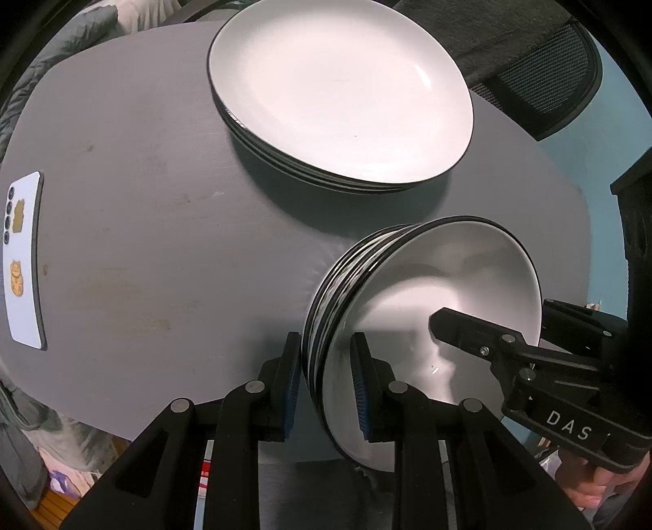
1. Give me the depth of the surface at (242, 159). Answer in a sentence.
In camera coordinates, the surface at (242, 159) has a depth of 14 centimeters.
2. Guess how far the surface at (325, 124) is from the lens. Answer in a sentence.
From where the picture was taken, the surface at (325, 124) is about 13 centimeters away.
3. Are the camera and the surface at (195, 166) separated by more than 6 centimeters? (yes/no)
Yes.
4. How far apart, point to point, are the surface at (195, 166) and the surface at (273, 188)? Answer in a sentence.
The distance of the surface at (195, 166) from the surface at (273, 188) is about 5 centimeters.
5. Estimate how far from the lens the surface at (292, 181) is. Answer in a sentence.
Looking through the camera, the surface at (292, 181) is about 14 centimeters away.
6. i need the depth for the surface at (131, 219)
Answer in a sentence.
The range from the camera to the surface at (131, 219) is 12 centimeters.
